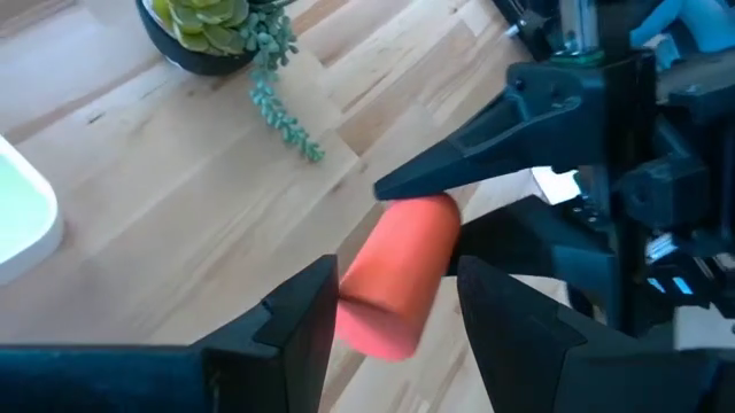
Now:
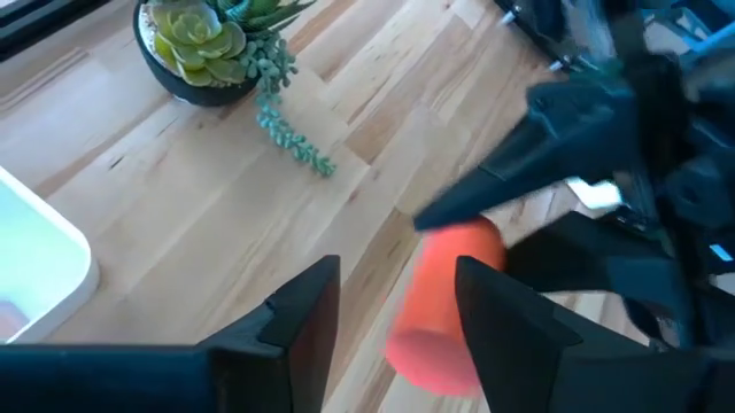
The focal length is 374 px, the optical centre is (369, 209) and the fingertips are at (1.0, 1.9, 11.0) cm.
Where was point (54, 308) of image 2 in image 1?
[7, 258]
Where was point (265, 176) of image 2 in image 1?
[251, 154]
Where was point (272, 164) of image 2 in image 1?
[260, 143]
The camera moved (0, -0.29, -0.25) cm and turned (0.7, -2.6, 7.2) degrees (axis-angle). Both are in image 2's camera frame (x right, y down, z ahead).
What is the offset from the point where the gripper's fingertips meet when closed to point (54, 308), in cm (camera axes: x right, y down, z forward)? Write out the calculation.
In image 1: (7, 258)
Lens distortion: small
Corrected for the turn = (7, 258) rotated by (-0.7, 2.6, -7.2) degrees = (46, 303)
Shift in x = 46 - 54 = -8 px, too small to triangulate
Estimated depth ≈ 19.3 cm
Right of the camera ≈ -16.5 cm
Down from the camera ≈ 5.2 cm
From the fingertips = (right, down, depth) - fingertips = (-16.5, 5.2, 19.3) - (1.0, 1.9, 11.0) = (-17.5, 3.3, 8.3) cm
Between the fingers? no
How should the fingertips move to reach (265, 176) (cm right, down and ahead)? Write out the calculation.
In image 1: (251, 154)
Lens distortion: small
Corrected for the turn = (251, 154) rotated by (-0.7, 2.6, -7.2) degrees = (264, 173)
Shift in y = 173 - 176 = -3 px, too small to triangulate
Estimated depth ≈ 34.4 cm
Right of the camera = (x - centre x) × depth / focal length = (265 - 369) × 34.4 / 374 = -9.6 cm
Down from the camera = (y - centre y) × depth / focal length = (176 - 209) × 34.4 / 374 = -3.0 cm
From the fingertips = (right, down, depth) - fingertips = (-9.6, -3.0, 34.4) - (1.0, 1.9, 11.0) = (-10.6, -4.9, 23.4) cm
Between the fingers? no
